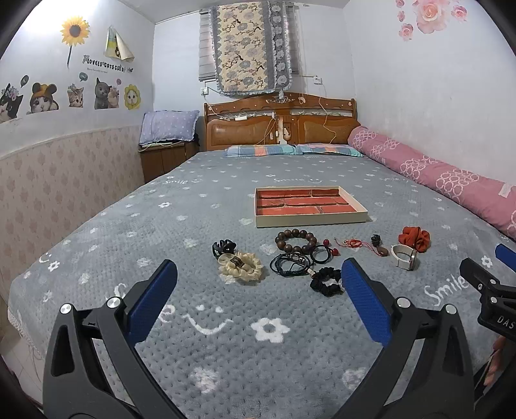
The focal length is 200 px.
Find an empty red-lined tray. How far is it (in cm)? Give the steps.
Pixel: (310, 206)
Endpoints: (254, 207), (359, 202)
Size in the image = √((359 - 254)² + (207 - 202)²) = 105 px
Real size ≈ 34.8 cm
Depth = focal length · real size / size in the image = 200 · 34.8 / 105 = 66.3 cm
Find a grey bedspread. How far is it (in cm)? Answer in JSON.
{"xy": [226, 355], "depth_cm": 20.0}
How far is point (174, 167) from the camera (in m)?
1.96
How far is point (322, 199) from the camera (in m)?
0.70
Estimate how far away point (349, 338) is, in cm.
20.8
